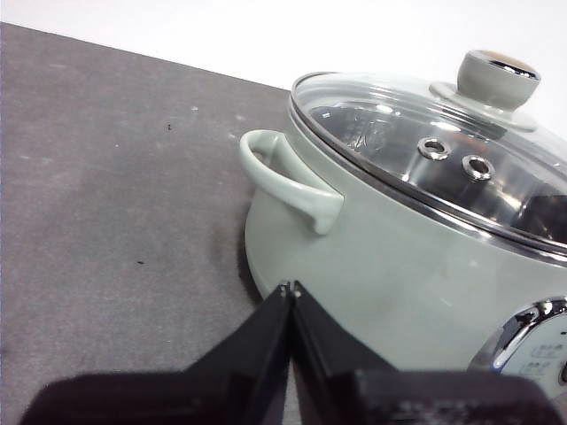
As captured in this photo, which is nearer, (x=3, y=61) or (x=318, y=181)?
(x=318, y=181)

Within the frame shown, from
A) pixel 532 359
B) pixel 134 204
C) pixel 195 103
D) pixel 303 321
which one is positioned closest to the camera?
pixel 303 321

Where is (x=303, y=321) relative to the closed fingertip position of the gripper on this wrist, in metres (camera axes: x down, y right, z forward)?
(0.000, 0.003, -0.032)

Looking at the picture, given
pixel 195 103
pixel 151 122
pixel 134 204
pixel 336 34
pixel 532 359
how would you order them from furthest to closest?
pixel 336 34
pixel 195 103
pixel 151 122
pixel 134 204
pixel 532 359

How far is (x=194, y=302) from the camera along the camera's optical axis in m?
0.28

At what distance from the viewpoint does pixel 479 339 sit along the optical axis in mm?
201

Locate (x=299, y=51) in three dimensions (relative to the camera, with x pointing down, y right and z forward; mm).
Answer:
(-292, 16, 730)

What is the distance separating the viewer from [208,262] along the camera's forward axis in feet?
1.04

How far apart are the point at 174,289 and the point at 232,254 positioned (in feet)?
0.20

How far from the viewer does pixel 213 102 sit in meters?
0.59

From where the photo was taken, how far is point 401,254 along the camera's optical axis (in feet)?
0.65

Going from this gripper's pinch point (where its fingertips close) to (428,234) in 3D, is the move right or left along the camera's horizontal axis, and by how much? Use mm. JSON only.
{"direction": "right", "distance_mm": 65}

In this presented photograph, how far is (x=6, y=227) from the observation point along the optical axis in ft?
0.95

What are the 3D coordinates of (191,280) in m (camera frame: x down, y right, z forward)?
(0.050, -0.073, 0.298)

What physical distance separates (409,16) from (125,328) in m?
0.70

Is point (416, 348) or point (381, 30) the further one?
point (381, 30)

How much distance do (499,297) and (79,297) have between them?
0.24 metres

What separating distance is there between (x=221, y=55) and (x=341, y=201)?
23.28 inches

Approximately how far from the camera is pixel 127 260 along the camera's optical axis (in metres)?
0.30

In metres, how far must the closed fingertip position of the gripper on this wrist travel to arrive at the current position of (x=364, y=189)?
0.09

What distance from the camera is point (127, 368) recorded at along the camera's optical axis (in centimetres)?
23.1

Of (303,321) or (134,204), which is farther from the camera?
(134,204)

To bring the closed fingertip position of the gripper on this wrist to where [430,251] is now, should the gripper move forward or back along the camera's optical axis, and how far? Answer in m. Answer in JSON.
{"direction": "forward", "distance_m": 0.058}

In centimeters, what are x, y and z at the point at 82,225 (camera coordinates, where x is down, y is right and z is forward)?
(1.0, -16.1, 31.3)

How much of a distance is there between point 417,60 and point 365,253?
2.196 ft

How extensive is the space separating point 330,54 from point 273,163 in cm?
56.3

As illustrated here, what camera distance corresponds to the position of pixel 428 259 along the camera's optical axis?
0.632ft
